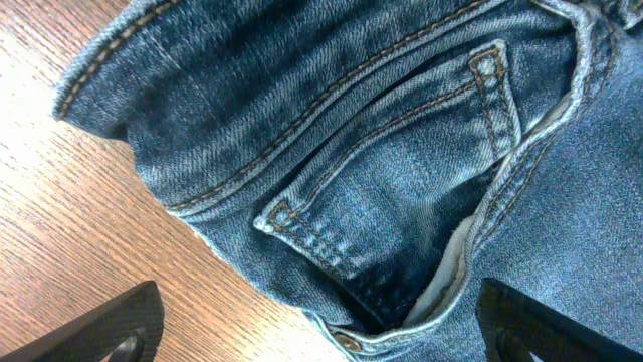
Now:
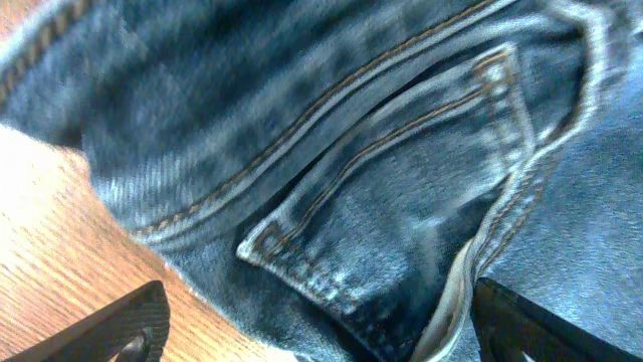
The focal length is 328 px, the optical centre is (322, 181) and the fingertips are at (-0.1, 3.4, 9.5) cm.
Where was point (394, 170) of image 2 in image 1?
[392, 154]
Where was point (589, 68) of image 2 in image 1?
[577, 63]
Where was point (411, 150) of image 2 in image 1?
[408, 136]
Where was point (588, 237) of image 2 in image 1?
[574, 218]
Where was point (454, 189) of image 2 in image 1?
[448, 172]
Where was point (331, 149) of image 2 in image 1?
[333, 136]
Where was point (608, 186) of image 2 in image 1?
[597, 171]
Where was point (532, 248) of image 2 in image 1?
[521, 227]
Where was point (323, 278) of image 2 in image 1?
[327, 248]
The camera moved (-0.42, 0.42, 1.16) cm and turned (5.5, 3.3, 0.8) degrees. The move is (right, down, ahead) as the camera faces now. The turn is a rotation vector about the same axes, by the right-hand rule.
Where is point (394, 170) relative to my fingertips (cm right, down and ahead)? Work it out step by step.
In image 1: (392, 154)
Lens distortion: small
Without the rotation = (392, 154) rotated by (-5.5, -3.3, -0.8) degrees = (372, 185)
Shift in x = 372 − 394 = -22 px
Pixels from centre = 372 − 322 = 50 px
Depth = (focal length × move right − pixels from centre × move ahead) ÷ shift = (328 × (-0.42) − 50 × 1.16) ÷ (-22) = (-137.76 − 58) ÷ (-22) = -195.76 ÷ (-22) = 8.9 cm
Right of the camera = (x − centre x) × depth ÷ focal length = (394 − 322) × 8.9 ÷ 328 = 2.0 cm
Down from the camera = (y − centre y) × depth ÷ focal length = (170 − 181) × 8.9 ÷ 328 = -0.3 cm
From the fingertips = (right, down, depth) − fingertips = (2.0, -0.3, 8.9) − (-0.1, 3.4, 9.5) = (2.1, -3.7, -0.6) cm
Between the fingers? no
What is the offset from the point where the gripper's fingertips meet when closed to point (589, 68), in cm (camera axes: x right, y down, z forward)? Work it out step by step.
In image 1: (577, 63)
Lens distortion: small
Without the rotation = (577, 63) rotated by (-5.5, -3.3, -0.8) degrees = (540, 98)
Shift in x = 540 − 589 = -49 px
Pixels from centre = 540 − 322 = 218 px
Depth = (focal length × move right − pixels from centre × move ahead) ÷ shift = (328 × (-0.42) − 218 × 1.16) ÷ (-49) = (-137.76 − 252.88) ÷ (-49) = -390.64 ÷ (-49) = 8.0 cm
Right of the camera = (x − centre x) × depth ÷ focal length = (589 − 322) × 8.0 ÷ 328 = 6.5 cm
Down from the camera = (y − centre y) × depth ÷ focal length = (68 − 181) × 8.0 ÷ 328 = -2.8 cm
From the fingertips = (right, down, depth) − fingertips = (6.5, -2.8, 8.0) − (-0.1, 3.4, 9.5) = (6.6, -6.2, -1.5) cm
Between the fingers? no
